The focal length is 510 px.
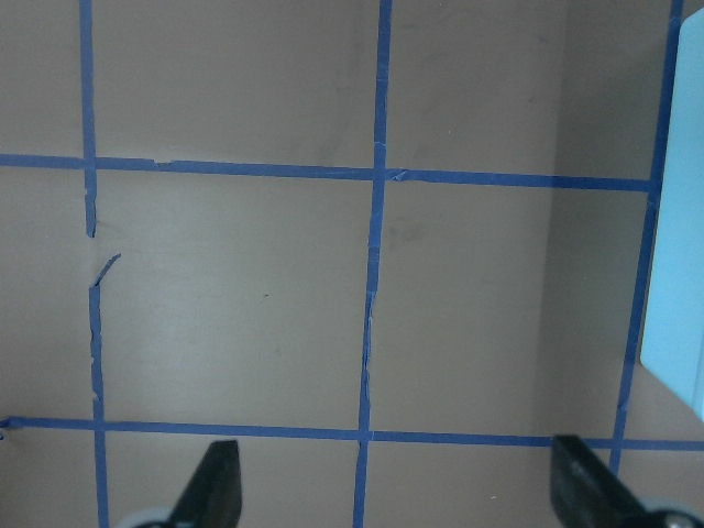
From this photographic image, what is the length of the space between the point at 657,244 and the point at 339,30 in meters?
0.329

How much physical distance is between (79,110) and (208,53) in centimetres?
11.9

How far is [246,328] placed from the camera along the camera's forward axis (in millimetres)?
460

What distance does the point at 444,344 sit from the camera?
0.464 meters

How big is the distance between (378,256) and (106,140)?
25.3 cm

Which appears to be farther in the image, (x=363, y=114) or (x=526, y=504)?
(x=526, y=504)

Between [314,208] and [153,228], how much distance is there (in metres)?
0.141

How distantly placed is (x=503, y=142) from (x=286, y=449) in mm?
342

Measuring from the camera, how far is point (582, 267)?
452 mm

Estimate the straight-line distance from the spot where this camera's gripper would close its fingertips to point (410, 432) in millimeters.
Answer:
337

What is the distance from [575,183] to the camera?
0.439m

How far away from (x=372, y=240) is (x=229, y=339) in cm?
15.8

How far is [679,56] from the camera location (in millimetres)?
419

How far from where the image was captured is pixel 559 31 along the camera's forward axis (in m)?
0.418

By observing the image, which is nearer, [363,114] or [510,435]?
[363,114]

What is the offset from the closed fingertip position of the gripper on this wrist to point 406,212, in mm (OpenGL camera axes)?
(31, 102, -283)

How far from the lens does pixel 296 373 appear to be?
18.41 inches

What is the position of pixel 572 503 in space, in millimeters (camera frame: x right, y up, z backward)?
(55, -62, -129)

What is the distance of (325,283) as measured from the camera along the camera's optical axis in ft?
1.487

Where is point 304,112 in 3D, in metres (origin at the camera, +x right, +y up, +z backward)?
(-0.046, 0.124, -0.428)

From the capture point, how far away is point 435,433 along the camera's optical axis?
0.479 meters

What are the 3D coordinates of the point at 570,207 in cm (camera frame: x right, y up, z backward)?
(18.4, 4.6, -44.3)

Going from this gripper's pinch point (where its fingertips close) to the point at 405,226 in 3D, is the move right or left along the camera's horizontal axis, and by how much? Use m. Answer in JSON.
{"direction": "right", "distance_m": 0.030}

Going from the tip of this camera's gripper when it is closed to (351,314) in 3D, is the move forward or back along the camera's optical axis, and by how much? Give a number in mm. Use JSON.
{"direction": "forward", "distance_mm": 299}
